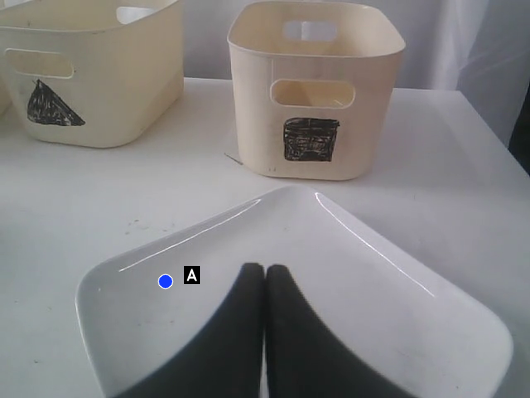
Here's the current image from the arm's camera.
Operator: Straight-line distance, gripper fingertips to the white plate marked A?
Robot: approx. 24.1 centimeters
